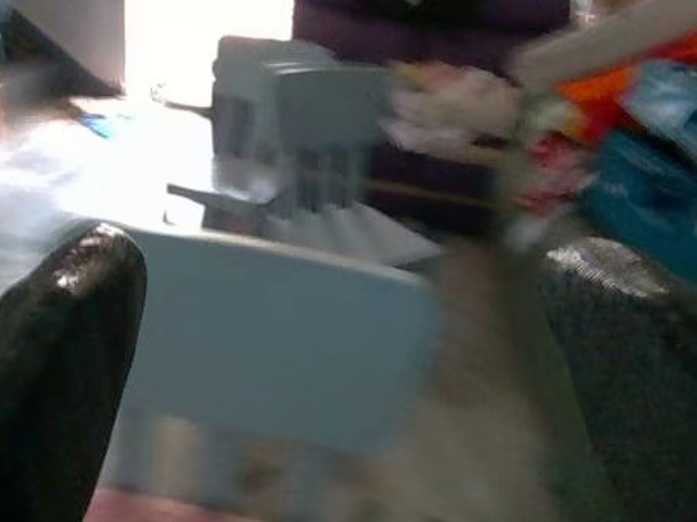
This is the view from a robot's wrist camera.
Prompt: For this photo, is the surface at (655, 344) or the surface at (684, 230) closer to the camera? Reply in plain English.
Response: In the depth comparison of the surface at (655, 344) and the surface at (684, 230), the closer one is the surface at (655, 344).

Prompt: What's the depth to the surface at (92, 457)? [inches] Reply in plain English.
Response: The distance from the camera to the surface at (92, 457) is 3.2 inches.

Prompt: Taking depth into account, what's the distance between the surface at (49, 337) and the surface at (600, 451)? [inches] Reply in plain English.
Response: Measured point to point, the surface at (49, 337) and the surface at (600, 451) are 3.0 inches apart.

